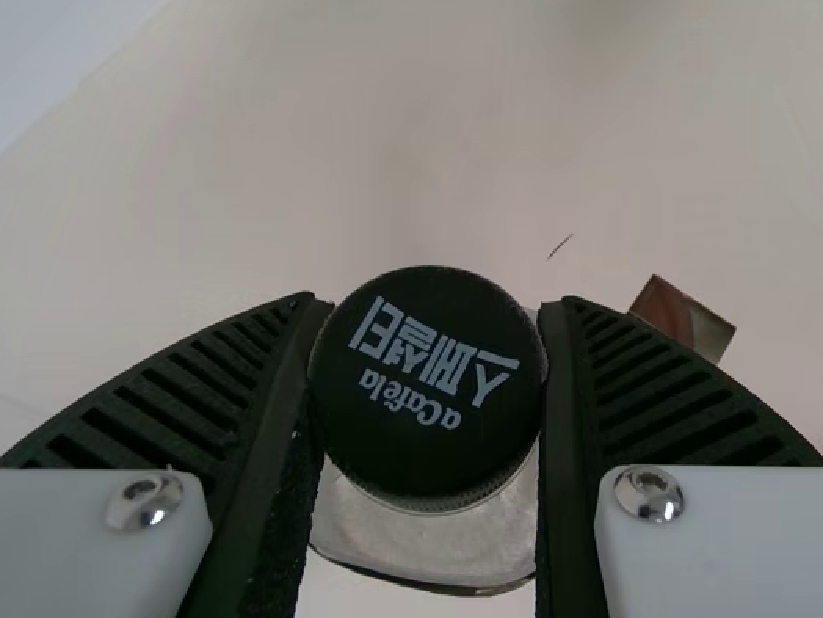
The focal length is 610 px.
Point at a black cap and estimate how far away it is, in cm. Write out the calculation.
Pixel: (428, 359)
Opposite edges: (427, 267), (427, 508)
Size in the image = 508 - 267 = 241 px
Actual size ≈ 3.9 cm
Depth = focal length * actual size / size in the image = 610 * 3.9 / 241 = 9.9 cm
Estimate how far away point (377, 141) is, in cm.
39.5
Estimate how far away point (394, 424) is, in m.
0.10
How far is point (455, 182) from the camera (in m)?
0.39
